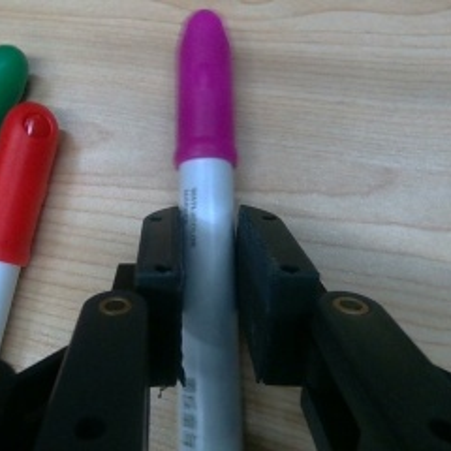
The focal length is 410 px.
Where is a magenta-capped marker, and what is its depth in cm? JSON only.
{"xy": [205, 134], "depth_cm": 9.3}
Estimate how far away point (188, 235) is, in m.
0.092
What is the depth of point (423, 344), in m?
0.101
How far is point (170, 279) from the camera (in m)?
0.073
